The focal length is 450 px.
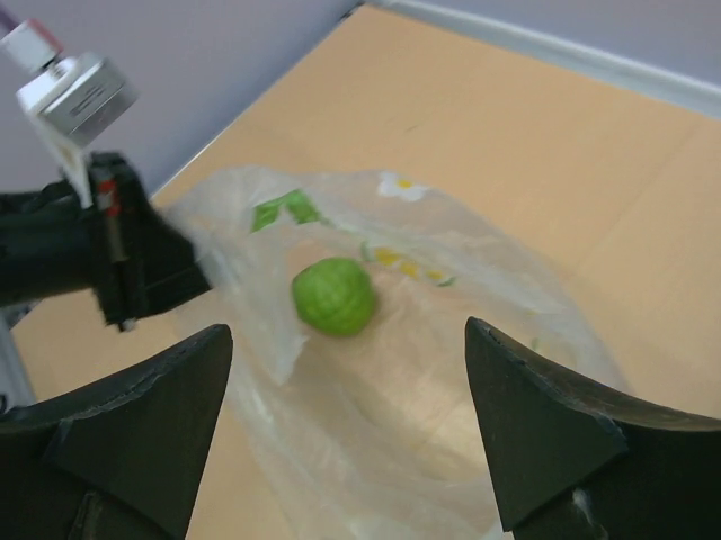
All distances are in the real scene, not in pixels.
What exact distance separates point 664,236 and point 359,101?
39.7 cm

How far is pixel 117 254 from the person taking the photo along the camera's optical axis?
267 mm

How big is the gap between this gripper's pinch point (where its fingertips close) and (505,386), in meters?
0.06

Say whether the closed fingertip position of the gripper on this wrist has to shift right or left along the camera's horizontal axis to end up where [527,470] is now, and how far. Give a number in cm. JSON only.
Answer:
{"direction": "right", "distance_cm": 4.1}

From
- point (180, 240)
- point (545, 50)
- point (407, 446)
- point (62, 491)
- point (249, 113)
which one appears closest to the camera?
point (62, 491)

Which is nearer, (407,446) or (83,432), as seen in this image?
(83,432)

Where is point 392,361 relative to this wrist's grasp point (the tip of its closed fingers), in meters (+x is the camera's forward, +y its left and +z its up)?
(0.262, -0.037, -0.065)

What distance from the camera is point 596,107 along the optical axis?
0.49 metres

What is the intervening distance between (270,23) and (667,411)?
767 millimetres

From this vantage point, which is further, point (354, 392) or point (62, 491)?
point (354, 392)

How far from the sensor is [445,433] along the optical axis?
367 millimetres

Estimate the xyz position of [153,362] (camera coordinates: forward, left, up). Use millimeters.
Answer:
(107, 48, -22)

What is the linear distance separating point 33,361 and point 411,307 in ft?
1.56

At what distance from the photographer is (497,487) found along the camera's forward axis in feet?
0.38

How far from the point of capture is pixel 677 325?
0.36 m

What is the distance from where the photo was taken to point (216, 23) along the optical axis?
648 mm

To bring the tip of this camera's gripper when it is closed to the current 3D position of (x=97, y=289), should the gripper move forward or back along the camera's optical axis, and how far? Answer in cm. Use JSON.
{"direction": "forward", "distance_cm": 12.1}

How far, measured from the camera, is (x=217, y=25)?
0.65 meters

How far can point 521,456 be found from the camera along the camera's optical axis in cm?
9.7

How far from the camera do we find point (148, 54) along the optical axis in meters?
0.61

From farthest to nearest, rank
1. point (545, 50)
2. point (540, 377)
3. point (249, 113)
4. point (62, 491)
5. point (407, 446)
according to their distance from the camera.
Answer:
point (249, 113) → point (545, 50) → point (407, 446) → point (540, 377) → point (62, 491)

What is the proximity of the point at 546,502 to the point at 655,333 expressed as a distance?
342 millimetres

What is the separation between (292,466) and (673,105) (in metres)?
0.52

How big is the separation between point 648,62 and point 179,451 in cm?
58.2

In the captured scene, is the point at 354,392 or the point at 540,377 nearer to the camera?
the point at 540,377

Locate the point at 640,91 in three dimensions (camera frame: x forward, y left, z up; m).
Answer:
(0.487, -0.308, 0.192)

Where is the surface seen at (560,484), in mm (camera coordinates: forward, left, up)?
(77, -35, -37)
